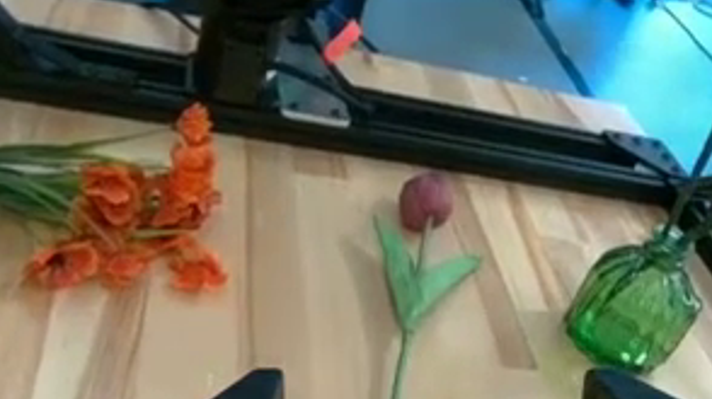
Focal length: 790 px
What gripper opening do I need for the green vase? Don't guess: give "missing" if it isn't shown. It's about 7.6 cm across.
